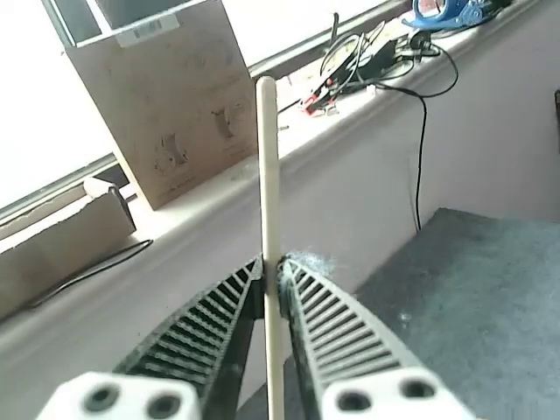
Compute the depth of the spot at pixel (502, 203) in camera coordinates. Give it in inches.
Roughly 38 inches.
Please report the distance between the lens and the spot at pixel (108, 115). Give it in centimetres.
Close to 42 centimetres.
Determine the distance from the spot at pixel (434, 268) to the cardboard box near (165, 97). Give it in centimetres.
roughly 45 centimetres
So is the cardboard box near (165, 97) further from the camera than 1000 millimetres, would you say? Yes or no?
No
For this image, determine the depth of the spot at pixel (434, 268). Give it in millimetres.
Roughly 603 millimetres.
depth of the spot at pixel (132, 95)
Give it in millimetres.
It's roughly 431 millimetres from the lens.
